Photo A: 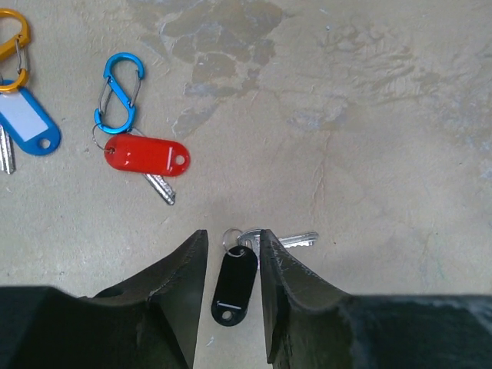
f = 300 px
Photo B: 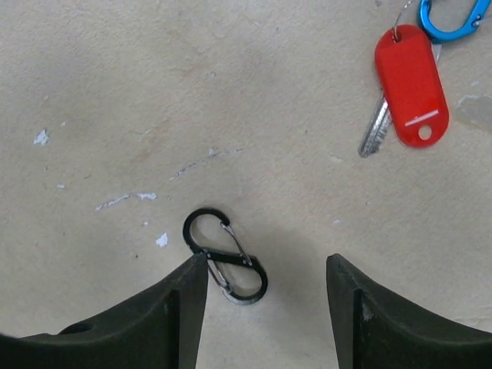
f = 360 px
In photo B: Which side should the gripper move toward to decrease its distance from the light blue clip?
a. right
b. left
a. right
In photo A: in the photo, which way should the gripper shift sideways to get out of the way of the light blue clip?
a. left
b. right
b. right
